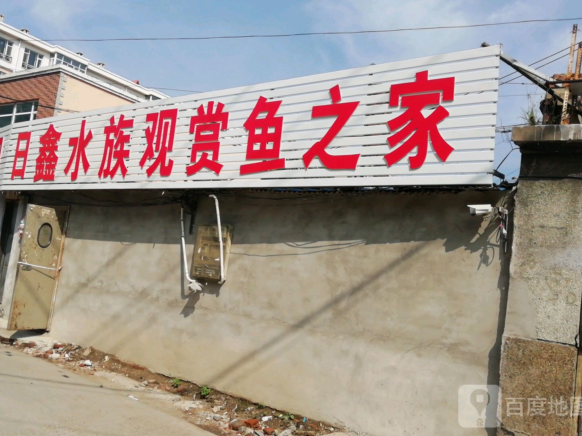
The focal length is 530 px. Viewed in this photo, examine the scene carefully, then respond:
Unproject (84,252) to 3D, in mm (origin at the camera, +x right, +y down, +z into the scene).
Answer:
(-4180, 690, 10503)

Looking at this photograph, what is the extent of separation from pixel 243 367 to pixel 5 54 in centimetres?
4457

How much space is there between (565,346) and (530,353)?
0.31 m

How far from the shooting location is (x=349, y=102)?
6.78 meters

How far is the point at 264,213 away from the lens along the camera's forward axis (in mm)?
7925

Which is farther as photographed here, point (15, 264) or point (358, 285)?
point (15, 264)

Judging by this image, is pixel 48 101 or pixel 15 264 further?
pixel 48 101

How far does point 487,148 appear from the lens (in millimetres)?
5718

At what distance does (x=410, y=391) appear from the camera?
614cm

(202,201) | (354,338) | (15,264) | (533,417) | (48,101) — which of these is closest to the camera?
(533,417)

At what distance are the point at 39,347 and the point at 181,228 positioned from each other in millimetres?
4209

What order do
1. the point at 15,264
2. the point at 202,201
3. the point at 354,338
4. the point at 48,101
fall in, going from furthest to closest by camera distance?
the point at 48,101
the point at 15,264
the point at 202,201
the point at 354,338

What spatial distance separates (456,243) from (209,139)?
3984 millimetres

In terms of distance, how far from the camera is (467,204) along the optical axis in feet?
20.2

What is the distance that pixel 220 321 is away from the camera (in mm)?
8061

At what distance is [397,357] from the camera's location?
6.31 metres

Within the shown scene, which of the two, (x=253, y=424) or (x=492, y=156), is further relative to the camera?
(x=253, y=424)

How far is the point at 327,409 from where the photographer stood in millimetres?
6729

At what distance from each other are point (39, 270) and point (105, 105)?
388 inches

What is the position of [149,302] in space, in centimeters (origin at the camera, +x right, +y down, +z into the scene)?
(-246, 148, 911)

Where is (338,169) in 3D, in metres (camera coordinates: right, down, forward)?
(0.58, -0.60, 6.70)

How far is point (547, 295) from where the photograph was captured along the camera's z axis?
5447mm

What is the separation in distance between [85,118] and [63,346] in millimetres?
4525
